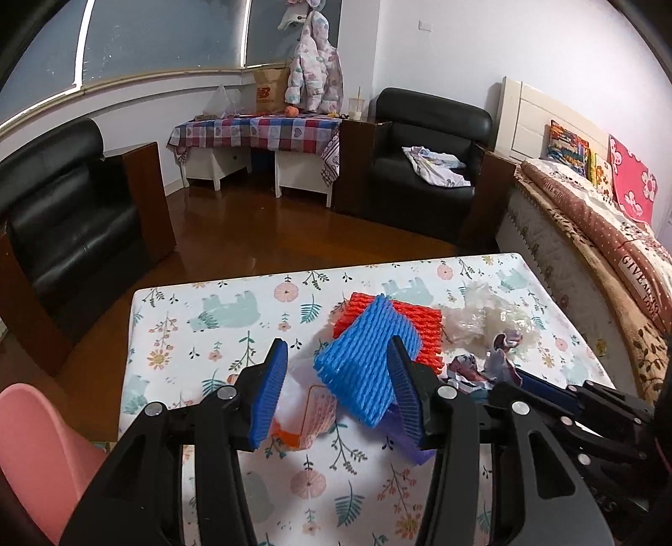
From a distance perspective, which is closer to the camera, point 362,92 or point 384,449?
point 384,449

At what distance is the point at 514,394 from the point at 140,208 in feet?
3.84

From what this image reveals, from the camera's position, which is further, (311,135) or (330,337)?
(311,135)

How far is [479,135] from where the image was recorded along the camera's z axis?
4.334 feet

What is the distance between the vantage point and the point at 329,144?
1.22m

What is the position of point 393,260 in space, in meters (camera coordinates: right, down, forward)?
(0.256, -0.075, 1.167)

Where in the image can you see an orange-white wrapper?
(311, 416)

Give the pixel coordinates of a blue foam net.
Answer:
(366, 361)

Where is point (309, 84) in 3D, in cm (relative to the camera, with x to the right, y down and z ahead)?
(-17.5, -120.2, 128.2)

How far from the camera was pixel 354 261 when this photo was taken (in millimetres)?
1137

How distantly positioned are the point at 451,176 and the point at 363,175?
0.45 metres

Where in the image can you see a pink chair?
(38,441)

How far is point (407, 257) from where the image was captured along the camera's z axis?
1.19 metres

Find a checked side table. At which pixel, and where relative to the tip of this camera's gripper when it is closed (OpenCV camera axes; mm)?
(261, 130), offset (-446, -890, 1165)

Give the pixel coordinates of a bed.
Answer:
[588,219]

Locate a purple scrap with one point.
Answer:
[403, 441]

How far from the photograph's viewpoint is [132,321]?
7.59 inches

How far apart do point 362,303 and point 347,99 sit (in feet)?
5.98

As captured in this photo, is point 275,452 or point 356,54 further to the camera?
point 356,54

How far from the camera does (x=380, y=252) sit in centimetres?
120.7

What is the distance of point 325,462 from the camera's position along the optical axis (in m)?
0.14

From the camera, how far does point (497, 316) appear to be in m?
0.20

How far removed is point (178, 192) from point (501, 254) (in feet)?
6.93
